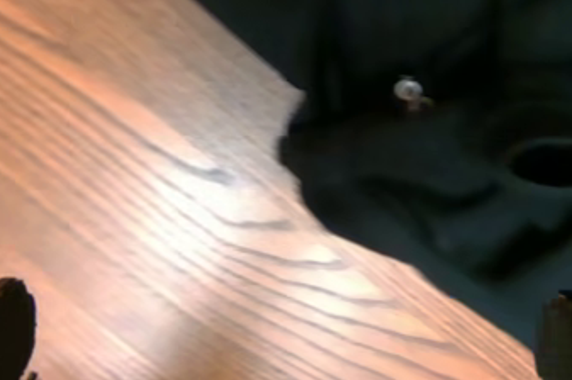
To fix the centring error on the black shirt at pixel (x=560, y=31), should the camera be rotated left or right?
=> Right
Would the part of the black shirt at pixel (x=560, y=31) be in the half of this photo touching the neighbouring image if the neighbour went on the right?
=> Yes
